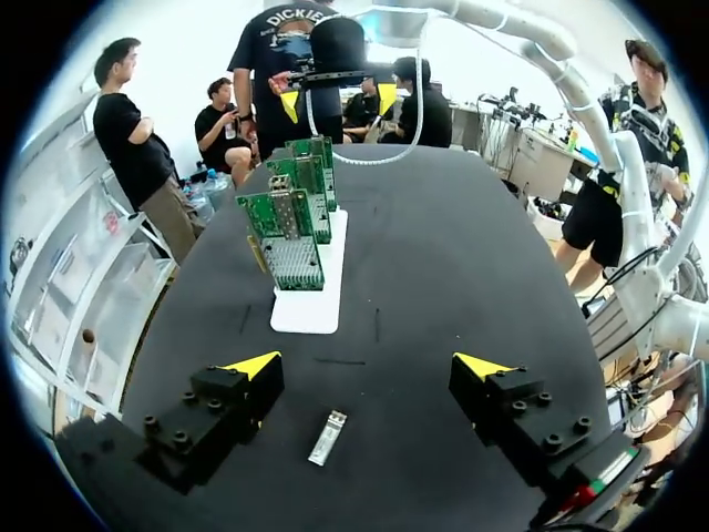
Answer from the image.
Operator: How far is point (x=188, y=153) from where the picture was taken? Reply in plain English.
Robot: Its depth is about 156.8 centimeters.
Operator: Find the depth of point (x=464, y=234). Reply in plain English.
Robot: Somewhere near 36.4 centimeters.
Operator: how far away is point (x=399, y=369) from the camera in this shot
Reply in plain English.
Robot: Point (x=399, y=369) sits about 22.3 centimeters away.
